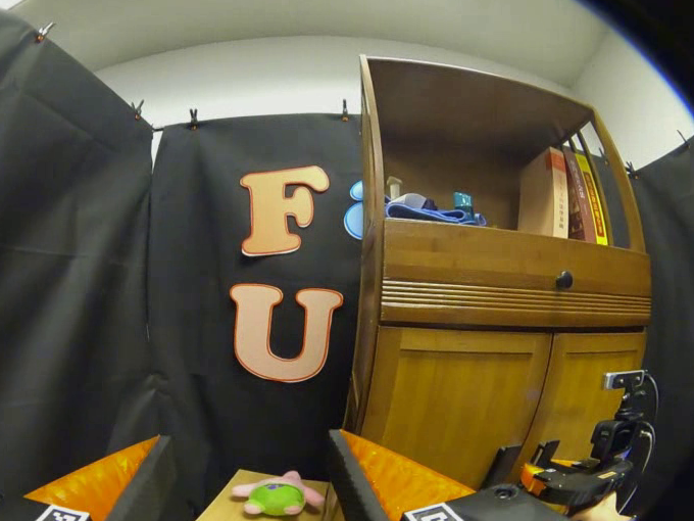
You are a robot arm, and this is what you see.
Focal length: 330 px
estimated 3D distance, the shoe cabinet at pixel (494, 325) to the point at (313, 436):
72.8 centimetres
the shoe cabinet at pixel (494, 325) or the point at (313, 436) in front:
the shoe cabinet at pixel (494, 325)
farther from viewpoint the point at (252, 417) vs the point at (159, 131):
the point at (159, 131)
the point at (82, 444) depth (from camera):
46.2 centimetres
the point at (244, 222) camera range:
97.0 centimetres
